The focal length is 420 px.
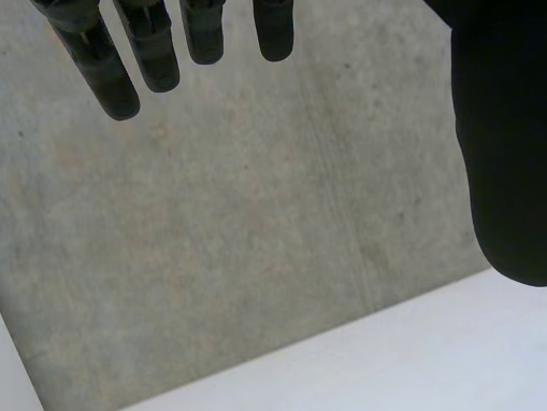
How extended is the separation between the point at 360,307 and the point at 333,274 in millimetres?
80

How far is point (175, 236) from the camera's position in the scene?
68.9 cm

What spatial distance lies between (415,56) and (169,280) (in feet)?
1.837

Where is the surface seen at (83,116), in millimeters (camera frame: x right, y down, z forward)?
(-289, -135, 650)

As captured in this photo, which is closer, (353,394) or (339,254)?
(353,394)

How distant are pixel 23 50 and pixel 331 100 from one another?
473 millimetres

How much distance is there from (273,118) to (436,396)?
18.33 inches

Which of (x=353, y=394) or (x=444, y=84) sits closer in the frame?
(x=353, y=394)

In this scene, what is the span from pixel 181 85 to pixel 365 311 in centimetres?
49.5

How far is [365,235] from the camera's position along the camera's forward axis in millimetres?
736

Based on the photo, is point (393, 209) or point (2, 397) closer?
point (2, 397)

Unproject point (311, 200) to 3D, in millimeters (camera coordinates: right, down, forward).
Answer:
(64, -8, 716)

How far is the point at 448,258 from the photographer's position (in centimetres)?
76.4

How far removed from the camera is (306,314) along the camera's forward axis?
0.735m

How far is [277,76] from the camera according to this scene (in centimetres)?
68.5

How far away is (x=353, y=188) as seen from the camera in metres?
0.724

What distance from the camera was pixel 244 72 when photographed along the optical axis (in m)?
0.677

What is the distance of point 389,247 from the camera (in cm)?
74.5

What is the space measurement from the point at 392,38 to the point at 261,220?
377 millimetres

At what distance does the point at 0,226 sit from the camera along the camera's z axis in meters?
0.651

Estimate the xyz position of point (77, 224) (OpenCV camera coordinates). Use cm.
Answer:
(-30.6, 3.0, 66.6)
